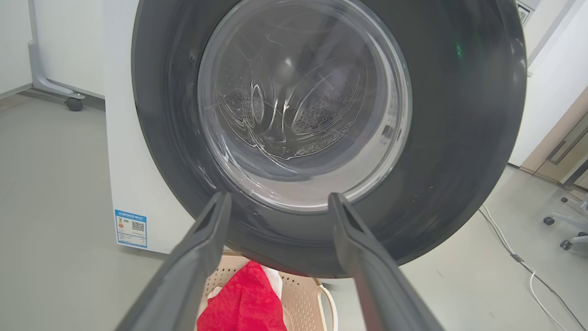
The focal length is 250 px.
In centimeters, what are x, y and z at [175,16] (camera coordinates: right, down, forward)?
(-14.4, -18.2, 28.2)

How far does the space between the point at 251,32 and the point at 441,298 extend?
913mm

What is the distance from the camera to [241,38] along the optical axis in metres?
0.339

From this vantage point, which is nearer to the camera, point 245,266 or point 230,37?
point 230,37

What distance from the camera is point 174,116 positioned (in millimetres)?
353

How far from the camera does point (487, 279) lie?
3.117 feet

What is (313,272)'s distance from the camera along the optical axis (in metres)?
0.344

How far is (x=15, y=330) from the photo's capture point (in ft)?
1.142

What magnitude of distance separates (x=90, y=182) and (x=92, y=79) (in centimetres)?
38.6

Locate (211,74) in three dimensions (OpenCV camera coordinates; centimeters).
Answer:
(-12.4, -13.6, 35.6)

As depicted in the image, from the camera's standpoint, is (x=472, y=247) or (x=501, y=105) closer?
(x=501, y=105)

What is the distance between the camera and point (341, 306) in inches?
24.33

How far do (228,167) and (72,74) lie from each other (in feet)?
2.564

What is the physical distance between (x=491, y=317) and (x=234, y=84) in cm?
103.2

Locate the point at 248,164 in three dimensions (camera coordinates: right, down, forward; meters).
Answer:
(-0.081, -0.002, 0.431)

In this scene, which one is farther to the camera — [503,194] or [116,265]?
[503,194]

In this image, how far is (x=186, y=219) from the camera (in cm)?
48.1

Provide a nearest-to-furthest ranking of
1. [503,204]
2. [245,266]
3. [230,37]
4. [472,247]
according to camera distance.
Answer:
[230,37] < [245,266] < [472,247] < [503,204]

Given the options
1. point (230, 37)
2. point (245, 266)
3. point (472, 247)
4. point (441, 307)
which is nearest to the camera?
point (230, 37)

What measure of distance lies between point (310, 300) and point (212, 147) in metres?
0.350

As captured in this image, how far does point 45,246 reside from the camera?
46.5 cm

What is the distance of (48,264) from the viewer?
0.442 metres

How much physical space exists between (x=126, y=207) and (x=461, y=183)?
549 millimetres
